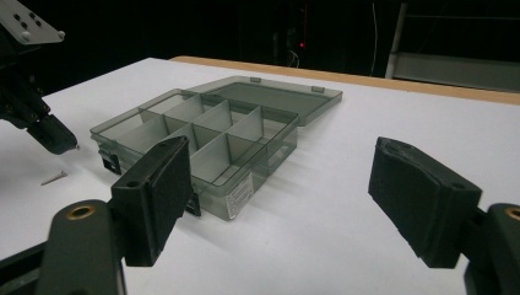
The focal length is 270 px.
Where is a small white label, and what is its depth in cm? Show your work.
Location: (237, 199)
Endpoints: (228, 209), (252, 181)
Apparent size = √((252 - 228)² + (209 - 181)²) = 37 px
True size ≈ 3.2 cm
Distance = focal length × true size / apparent size = 270 × 3.2 / 37 = 23.4 cm
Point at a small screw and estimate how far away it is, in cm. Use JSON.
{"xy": [61, 175], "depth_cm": 29.6}
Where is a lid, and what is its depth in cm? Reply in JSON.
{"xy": [302, 100], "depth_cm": 39.7}
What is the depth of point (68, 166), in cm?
31.0
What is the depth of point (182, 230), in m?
0.220
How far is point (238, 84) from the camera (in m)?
0.471
